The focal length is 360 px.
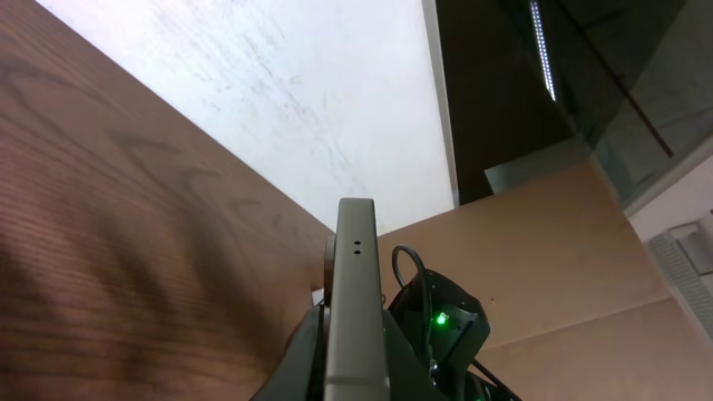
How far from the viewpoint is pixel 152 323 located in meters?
0.34

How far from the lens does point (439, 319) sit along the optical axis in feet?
0.88

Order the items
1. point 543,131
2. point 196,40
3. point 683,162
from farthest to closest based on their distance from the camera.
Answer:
1. point 683,162
2. point 543,131
3. point 196,40

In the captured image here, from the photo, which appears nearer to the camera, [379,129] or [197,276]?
[197,276]

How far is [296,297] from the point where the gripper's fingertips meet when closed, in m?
0.60

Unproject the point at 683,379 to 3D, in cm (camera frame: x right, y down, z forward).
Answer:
(73.0, 40.1, 81.0)

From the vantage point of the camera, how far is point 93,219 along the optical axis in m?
0.31

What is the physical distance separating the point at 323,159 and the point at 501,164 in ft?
1.89

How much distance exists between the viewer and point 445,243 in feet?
3.52

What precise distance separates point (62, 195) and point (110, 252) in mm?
61

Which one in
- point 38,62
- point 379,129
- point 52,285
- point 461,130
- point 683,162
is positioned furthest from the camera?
point 683,162

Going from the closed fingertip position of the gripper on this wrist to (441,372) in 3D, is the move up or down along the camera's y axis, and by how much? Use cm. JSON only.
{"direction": "down", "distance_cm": 9.9}

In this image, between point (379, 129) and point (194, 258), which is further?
point (379, 129)

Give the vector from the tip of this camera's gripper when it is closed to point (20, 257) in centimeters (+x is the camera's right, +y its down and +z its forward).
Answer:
(-23.5, 0.6, 15.5)

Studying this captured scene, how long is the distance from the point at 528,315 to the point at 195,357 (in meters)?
0.85

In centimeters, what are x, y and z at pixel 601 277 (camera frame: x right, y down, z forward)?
(62.2, 19.7, 92.4)

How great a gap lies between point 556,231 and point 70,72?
1.06 meters

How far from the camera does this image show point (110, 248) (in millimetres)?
321

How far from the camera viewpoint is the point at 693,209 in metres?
2.16

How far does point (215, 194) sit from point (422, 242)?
0.71 meters

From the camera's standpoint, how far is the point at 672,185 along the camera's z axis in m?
1.71

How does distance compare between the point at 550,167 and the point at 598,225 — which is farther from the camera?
the point at 550,167

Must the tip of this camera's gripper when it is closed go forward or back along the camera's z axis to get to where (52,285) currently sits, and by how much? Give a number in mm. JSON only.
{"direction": "forward", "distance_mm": 169}

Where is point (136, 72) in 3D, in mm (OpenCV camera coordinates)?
(-267, -154, 430)

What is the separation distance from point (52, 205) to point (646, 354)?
113.7cm

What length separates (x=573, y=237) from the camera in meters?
0.97

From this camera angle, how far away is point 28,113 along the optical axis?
0.29 metres
